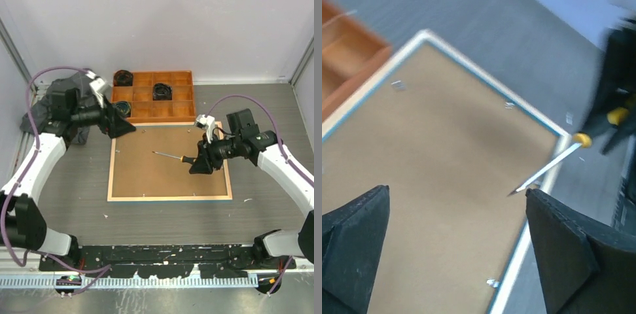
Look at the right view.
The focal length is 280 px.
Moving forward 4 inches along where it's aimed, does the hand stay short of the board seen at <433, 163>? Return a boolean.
true
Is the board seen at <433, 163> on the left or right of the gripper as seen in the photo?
left
